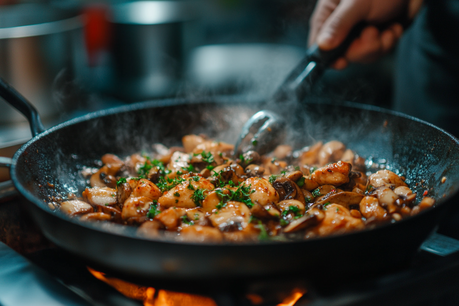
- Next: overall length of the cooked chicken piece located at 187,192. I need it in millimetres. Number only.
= 39
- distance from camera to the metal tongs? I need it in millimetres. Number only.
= 496
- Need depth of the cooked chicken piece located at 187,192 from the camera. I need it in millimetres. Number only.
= 390
